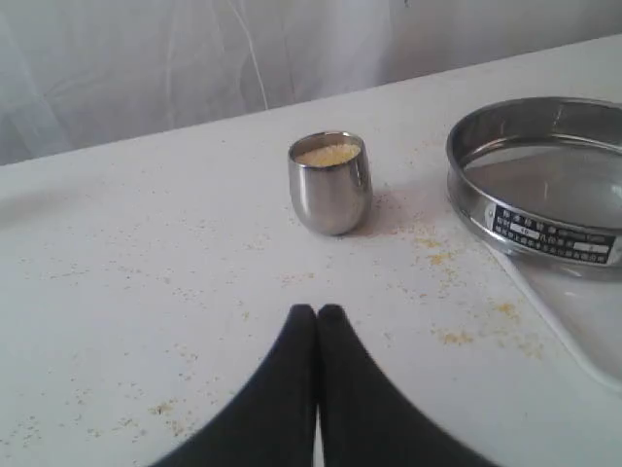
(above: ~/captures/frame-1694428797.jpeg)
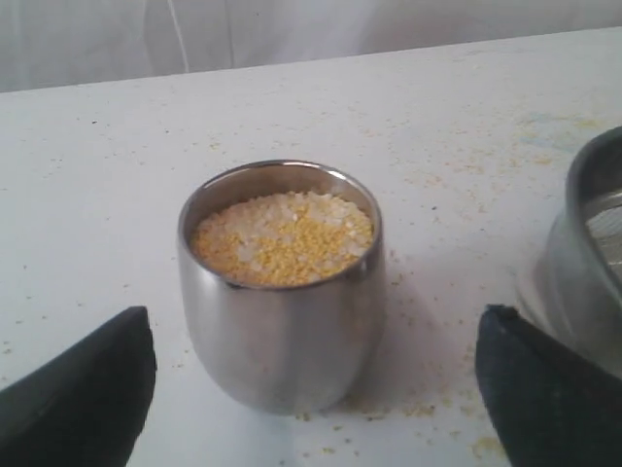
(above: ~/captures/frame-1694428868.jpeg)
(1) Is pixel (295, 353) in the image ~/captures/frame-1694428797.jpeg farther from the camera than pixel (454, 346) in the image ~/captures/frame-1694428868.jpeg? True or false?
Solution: False
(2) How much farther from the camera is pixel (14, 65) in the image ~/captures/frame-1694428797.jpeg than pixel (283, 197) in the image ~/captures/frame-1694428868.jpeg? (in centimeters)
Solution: 51 cm
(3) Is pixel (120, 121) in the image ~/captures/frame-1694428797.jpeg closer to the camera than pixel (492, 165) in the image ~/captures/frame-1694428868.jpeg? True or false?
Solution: False
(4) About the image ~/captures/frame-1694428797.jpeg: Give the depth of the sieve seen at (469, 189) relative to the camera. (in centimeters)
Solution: About 36 cm
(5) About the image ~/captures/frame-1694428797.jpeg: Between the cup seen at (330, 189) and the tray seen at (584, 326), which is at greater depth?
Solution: The cup
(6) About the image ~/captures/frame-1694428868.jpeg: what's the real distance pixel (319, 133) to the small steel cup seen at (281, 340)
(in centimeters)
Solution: About 23 cm
